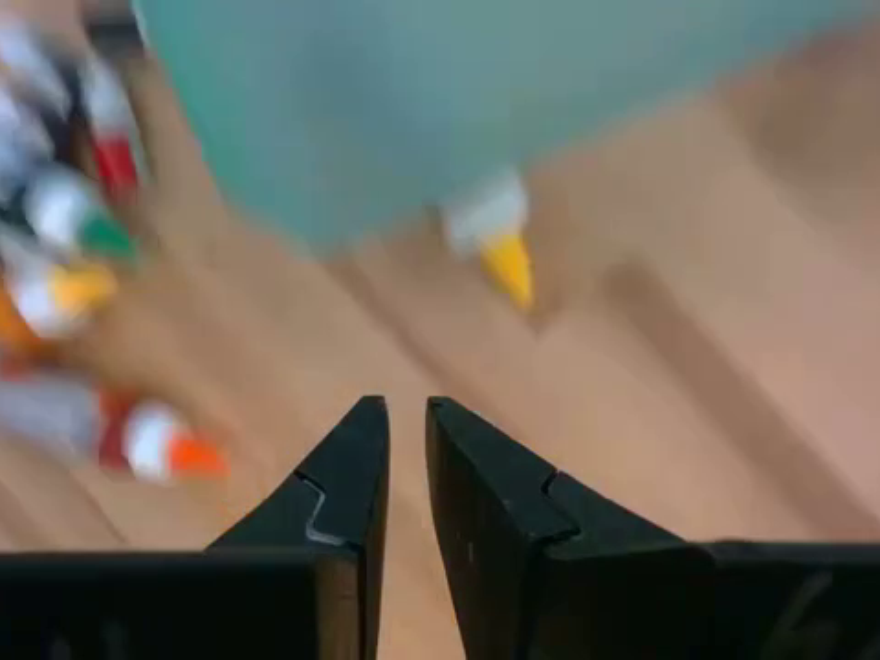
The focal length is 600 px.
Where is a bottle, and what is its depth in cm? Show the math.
Position in the image: (96, 424)
Endpoints: (90, 459), (110, 391)
Size in the image = √((110 − 90)² + (459 − 391)²) = 71 px
Real size ≈ 3.1 cm
Depth = focal length × real size / size in the image = 600 × 3.1 / 71 = 26.2 cm
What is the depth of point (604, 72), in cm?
19.2
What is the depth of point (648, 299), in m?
0.207
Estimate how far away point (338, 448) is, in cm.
8.3
